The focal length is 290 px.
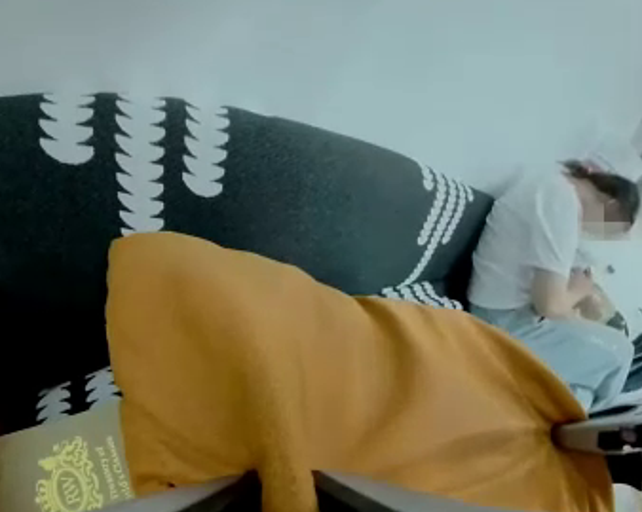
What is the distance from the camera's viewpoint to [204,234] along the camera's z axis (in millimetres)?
328

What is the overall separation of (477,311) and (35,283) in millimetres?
1067

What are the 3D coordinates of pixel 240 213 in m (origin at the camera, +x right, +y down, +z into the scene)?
(-0.098, -0.055, 0.352)

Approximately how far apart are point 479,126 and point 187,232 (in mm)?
686

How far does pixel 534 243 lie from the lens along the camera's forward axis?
2.683ft

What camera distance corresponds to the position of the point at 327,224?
18.56 inches

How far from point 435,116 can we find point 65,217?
60.8cm

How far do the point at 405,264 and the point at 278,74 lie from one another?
20.29 inches

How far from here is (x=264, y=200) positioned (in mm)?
369

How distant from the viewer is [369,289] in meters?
0.672

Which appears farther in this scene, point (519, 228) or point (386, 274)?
point (519, 228)

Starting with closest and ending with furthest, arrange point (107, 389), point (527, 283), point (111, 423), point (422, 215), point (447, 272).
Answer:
point (111, 423)
point (107, 389)
point (422, 215)
point (527, 283)
point (447, 272)

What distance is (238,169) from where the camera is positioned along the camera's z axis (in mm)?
327

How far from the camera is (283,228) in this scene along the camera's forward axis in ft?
1.352

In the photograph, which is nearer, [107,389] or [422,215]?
[107,389]

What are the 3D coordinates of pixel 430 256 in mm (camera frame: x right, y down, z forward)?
(295, -5, 780)

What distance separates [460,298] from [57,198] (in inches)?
41.78

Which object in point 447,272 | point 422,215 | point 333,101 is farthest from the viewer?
point 447,272

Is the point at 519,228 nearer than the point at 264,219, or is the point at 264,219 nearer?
the point at 264,219

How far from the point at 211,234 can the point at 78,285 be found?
16.2 centimetres

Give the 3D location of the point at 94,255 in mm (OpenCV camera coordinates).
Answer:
(-227, -13, 243)

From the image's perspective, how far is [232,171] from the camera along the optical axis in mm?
322

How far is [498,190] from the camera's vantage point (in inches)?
36.76
